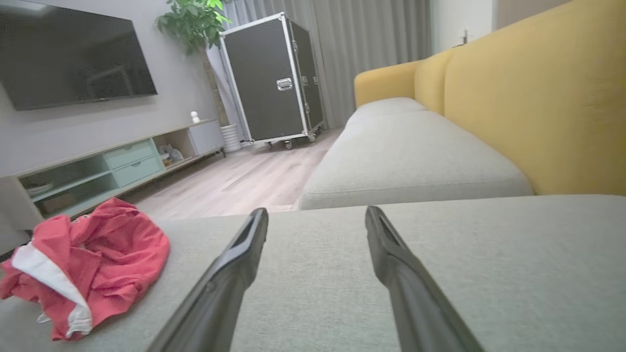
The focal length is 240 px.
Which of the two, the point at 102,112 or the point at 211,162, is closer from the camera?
the point at 102,112

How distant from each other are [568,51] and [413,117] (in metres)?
0.837

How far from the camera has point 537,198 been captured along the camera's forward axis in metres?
0.376

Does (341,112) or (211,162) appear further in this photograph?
(341,112)

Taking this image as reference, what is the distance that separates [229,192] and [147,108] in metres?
1.540

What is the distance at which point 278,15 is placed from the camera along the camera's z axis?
2.222 meters

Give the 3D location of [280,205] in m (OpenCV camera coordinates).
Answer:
(-0.194, 0.058, 1.423)

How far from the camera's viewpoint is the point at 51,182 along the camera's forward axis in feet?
5.170

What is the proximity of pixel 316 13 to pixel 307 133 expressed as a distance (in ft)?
5.721

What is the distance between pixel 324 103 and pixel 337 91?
0.241 m

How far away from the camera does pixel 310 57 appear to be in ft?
9.779

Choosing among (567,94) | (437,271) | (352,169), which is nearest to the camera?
(437,271)

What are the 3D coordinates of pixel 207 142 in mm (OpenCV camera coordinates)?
(-1212, -610, 2755)

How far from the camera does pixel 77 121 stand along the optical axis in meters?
1.861

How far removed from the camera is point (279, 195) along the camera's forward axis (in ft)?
5.172

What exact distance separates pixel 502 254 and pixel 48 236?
1.875 feet

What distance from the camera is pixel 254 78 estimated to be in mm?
2512

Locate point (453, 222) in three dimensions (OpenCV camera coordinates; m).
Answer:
(0.199, 0.038, 0.342)

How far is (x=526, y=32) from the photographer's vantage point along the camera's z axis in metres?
0.580

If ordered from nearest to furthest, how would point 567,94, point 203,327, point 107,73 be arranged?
1. point 203,327
2. point 567,94
3. point 107,73

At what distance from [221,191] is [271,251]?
5.418 ft

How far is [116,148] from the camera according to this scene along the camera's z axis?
1845mm

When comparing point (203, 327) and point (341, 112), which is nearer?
point (203, 327)
